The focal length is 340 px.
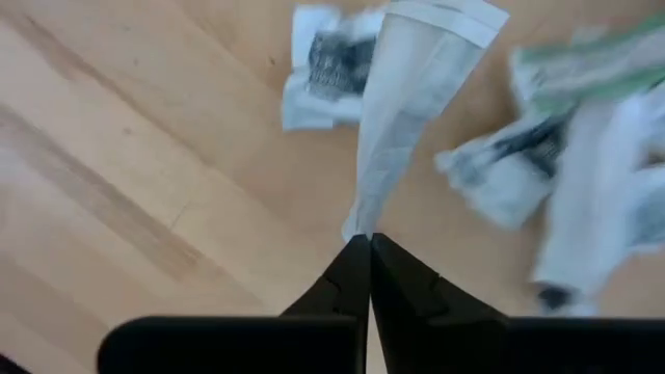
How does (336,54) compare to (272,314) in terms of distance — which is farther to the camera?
(272,314)

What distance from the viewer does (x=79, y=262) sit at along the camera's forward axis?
0.193m

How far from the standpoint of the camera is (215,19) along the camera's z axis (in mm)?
136

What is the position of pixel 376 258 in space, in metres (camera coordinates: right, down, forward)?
(0.011, 0.018, 0.086)

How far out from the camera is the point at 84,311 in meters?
0.206

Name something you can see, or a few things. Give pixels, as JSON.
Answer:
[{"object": "long white wrapped strip", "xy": [404, 114]}]

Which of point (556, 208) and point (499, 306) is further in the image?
point (499, 306)

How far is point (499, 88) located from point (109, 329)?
252mm

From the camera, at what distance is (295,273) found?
0.171m

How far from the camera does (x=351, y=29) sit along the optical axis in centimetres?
12.2

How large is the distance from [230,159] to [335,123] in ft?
0.177

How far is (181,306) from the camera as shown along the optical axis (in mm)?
192

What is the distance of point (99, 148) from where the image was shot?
165 mm

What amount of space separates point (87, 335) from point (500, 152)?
0.258 meters

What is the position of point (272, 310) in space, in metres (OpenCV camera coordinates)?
(-0.033, 0.066, 0.182)

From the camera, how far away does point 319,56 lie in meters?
0.126

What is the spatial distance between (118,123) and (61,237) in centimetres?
8.4

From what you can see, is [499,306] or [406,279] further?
[499,306]
